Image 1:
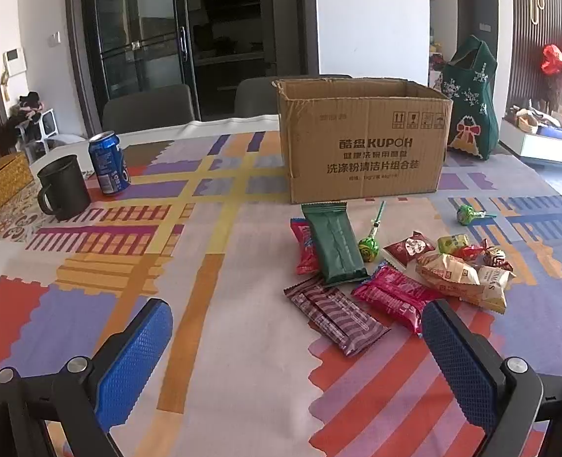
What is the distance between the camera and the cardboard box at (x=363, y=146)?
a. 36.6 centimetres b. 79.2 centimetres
a
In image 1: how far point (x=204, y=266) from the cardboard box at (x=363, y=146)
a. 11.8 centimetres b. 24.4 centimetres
b
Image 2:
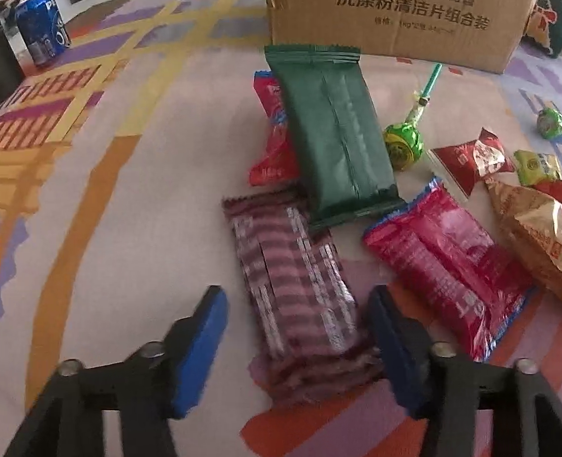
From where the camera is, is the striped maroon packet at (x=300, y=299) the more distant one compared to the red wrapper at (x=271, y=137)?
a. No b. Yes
a
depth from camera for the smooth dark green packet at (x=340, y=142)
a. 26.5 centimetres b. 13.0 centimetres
b
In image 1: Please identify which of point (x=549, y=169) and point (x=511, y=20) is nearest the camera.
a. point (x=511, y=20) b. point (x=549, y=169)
a
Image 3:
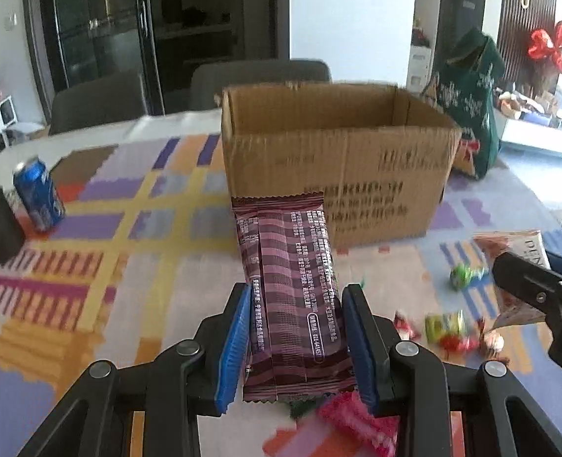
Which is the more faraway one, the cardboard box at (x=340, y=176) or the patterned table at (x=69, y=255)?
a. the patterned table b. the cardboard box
a
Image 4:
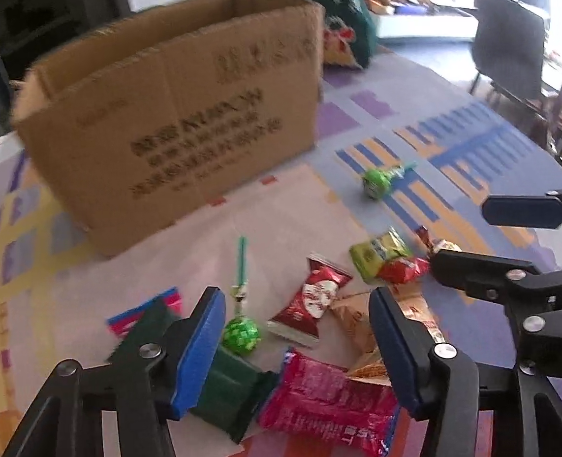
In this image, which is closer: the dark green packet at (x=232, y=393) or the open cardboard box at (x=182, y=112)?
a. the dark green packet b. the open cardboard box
a
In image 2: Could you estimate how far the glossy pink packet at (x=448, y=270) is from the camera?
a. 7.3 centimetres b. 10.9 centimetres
b
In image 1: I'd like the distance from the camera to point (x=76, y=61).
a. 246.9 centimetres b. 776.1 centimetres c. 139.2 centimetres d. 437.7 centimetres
c
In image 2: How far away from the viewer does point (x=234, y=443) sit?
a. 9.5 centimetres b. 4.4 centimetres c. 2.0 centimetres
a
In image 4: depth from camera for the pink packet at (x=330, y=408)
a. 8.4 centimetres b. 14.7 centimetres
b
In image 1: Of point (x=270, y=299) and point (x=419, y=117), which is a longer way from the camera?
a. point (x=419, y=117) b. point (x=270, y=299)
a
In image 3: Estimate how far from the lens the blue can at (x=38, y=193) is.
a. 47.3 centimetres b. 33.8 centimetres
b
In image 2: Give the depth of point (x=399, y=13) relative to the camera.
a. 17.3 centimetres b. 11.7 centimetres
a
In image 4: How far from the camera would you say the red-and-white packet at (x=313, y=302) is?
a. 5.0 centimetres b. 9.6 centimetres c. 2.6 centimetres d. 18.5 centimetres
d
